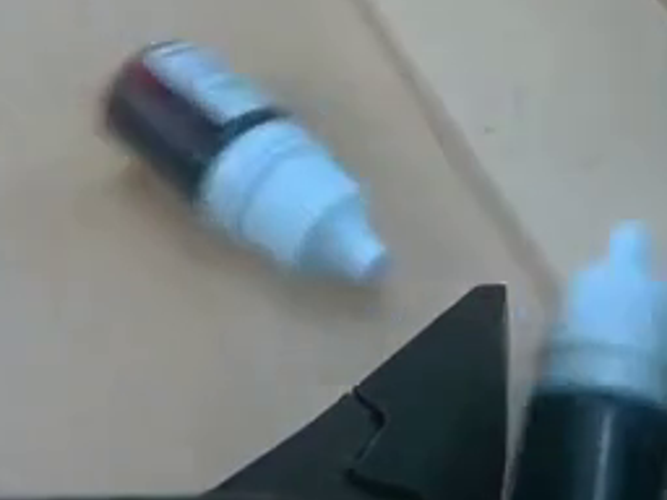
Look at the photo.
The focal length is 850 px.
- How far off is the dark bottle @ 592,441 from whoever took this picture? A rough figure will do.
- It's roughly 4 inches from the lens.
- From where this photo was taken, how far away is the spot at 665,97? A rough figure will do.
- 5 inches from the camera.
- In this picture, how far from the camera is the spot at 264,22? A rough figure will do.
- It's about 6 inches away.
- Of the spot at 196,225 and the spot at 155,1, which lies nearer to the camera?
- It's the spot at 196,225.
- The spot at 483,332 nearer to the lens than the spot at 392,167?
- yes
